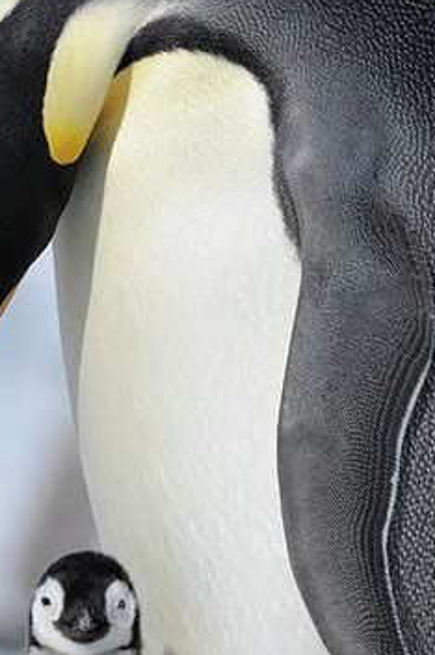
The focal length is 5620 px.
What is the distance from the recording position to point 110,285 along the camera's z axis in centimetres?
687

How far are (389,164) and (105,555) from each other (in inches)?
23.3

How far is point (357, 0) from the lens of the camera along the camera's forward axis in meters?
6.91

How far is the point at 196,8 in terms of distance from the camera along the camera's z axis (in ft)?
22.4

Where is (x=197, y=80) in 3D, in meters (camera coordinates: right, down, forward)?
(-0.02, -0.30, 6.80)

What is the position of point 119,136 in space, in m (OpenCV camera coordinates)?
(-0.12, -0.23, 6.90)

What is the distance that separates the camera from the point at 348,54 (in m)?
6.71

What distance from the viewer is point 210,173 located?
6705 mm

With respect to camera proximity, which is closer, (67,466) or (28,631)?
(28,631)

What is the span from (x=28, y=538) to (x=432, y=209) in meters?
16.6

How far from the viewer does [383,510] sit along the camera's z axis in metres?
6.33

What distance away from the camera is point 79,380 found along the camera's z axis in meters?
7.09

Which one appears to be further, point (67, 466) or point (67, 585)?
point (67, 466)

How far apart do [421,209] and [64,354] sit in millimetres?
858

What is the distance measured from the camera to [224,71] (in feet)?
22.2

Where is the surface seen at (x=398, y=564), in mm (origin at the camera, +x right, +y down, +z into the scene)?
(211, 275, 6527)

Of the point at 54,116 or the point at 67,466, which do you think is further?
the point at 67,466

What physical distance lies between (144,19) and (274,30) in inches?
8.5

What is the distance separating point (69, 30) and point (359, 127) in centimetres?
43

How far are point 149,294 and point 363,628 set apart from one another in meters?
0.67

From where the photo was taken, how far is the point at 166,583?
678cm
